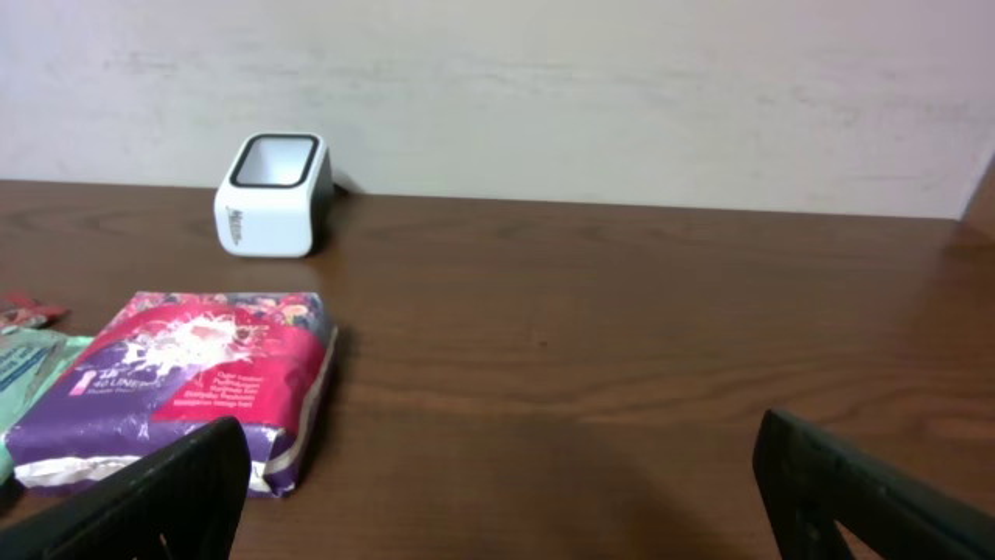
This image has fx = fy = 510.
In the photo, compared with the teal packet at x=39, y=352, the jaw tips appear lower.
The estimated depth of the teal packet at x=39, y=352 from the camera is 30.6 centimeters.
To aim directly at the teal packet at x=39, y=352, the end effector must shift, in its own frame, down.
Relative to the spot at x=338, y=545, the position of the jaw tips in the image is higher.
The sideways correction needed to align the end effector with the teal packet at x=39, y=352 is 27.9 centimeters left.
